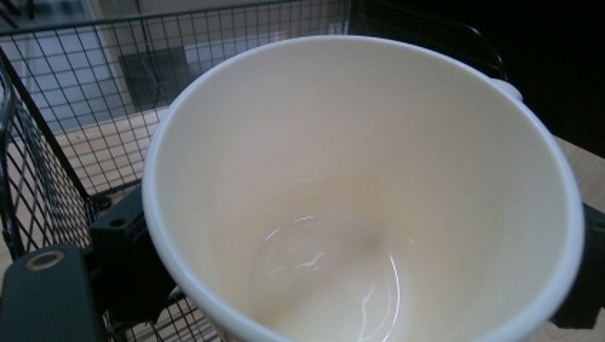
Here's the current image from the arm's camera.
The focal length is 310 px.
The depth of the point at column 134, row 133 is 40.6 cm.
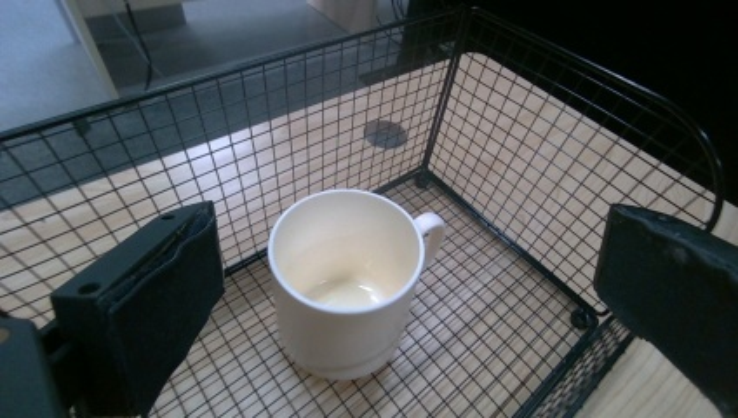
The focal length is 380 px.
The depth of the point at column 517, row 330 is 28.5 cm.
